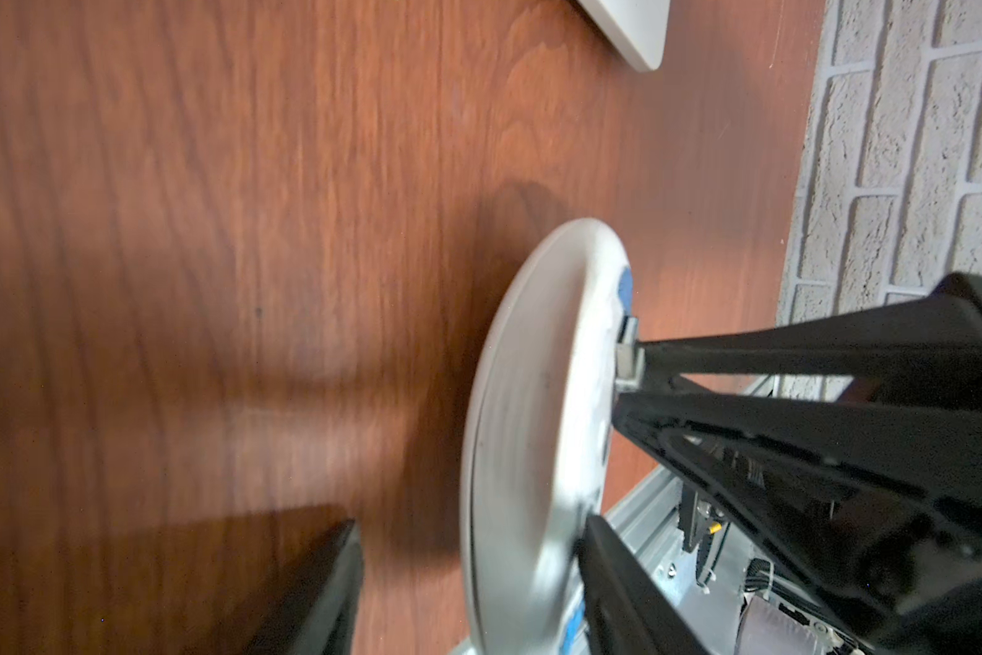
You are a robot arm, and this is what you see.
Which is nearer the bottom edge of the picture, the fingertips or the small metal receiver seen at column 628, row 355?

The fingertips.

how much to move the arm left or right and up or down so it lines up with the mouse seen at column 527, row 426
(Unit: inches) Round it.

0 in right, 1 in up.

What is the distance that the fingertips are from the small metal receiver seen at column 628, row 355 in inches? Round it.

2 in.

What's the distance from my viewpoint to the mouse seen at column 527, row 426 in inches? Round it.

4 in.

